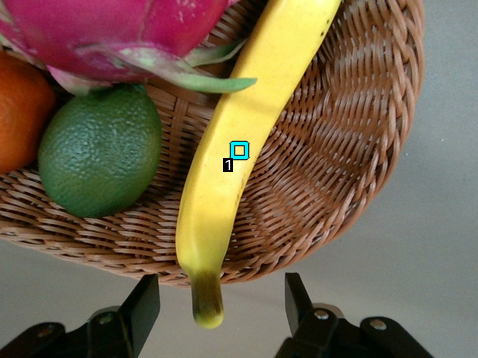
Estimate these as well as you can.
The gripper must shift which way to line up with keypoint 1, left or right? right
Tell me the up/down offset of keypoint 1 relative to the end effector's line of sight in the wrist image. up 76mm
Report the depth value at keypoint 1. 159mm
